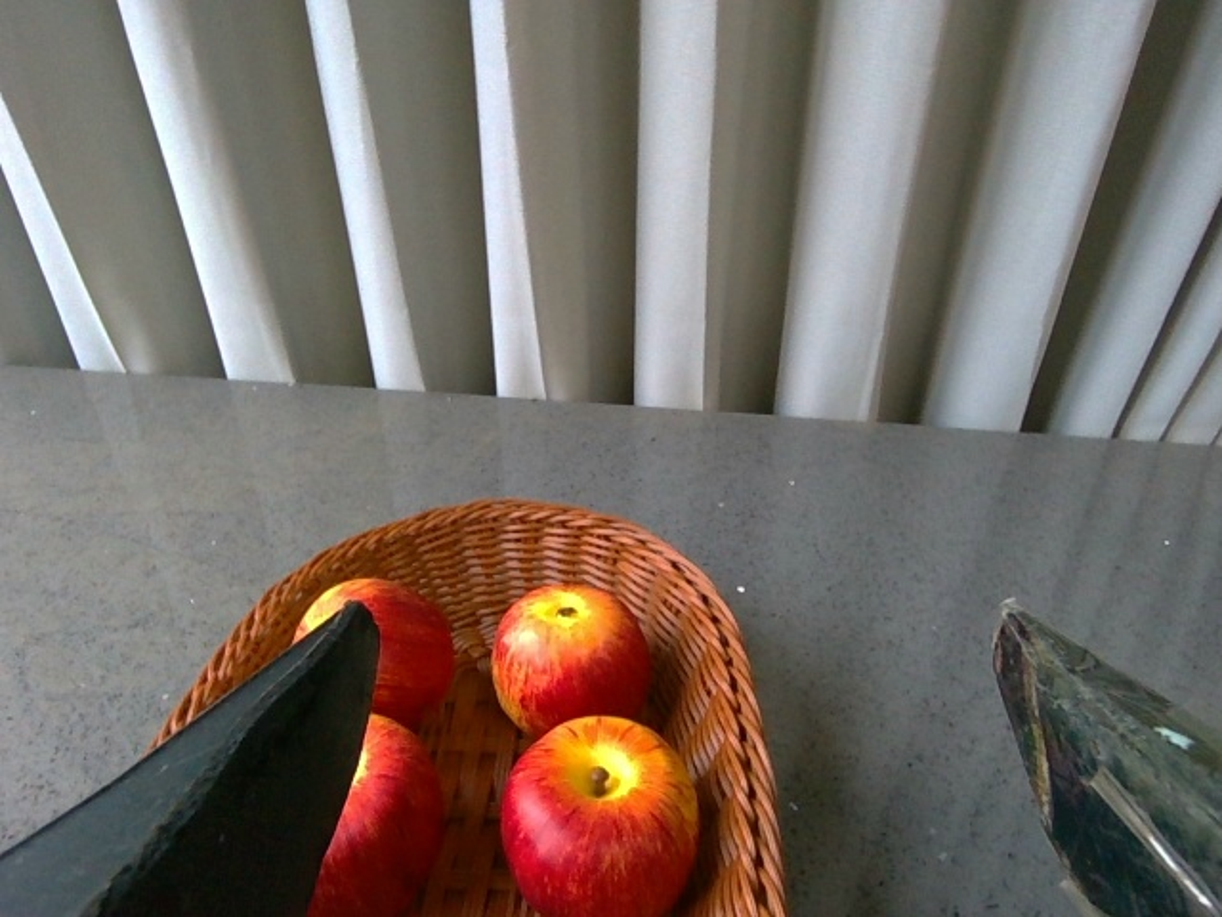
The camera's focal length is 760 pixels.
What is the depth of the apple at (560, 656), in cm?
34.2
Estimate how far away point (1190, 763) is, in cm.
6.9
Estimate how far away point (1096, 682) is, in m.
0.080
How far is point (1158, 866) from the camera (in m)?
0.071
